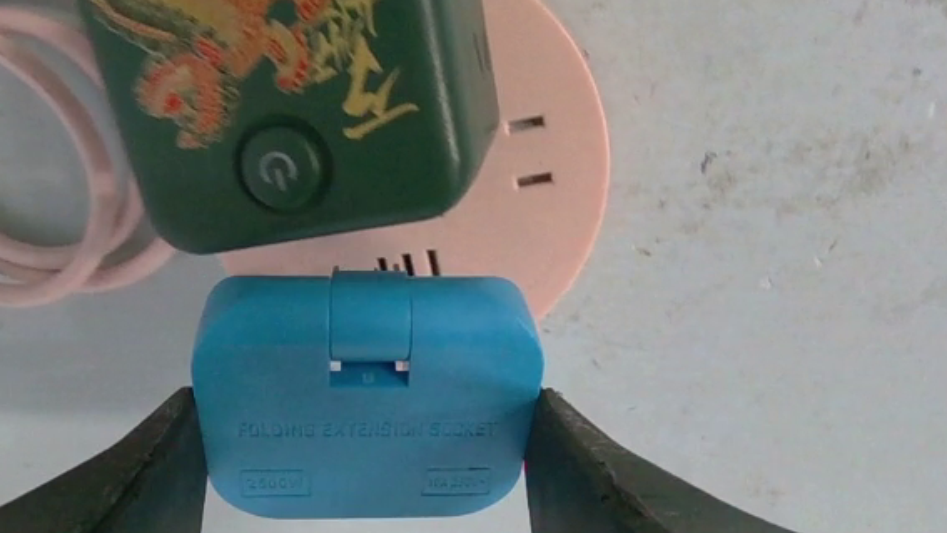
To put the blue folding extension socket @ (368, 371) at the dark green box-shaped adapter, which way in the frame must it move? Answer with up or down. up
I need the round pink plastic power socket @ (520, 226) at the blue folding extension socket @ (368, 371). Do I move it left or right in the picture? left
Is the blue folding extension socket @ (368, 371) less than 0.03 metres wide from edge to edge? nope
